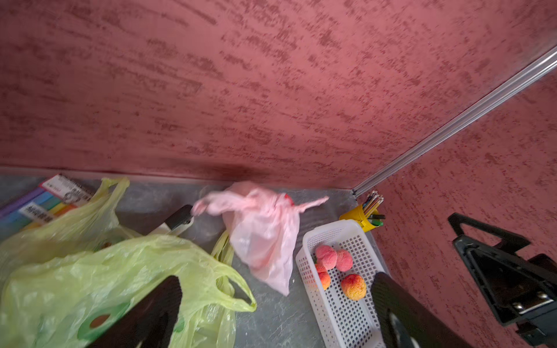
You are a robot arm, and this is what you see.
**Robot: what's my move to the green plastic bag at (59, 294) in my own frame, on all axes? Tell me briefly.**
Looks like 0.294m left, 0.169m down and 0.104m forward.

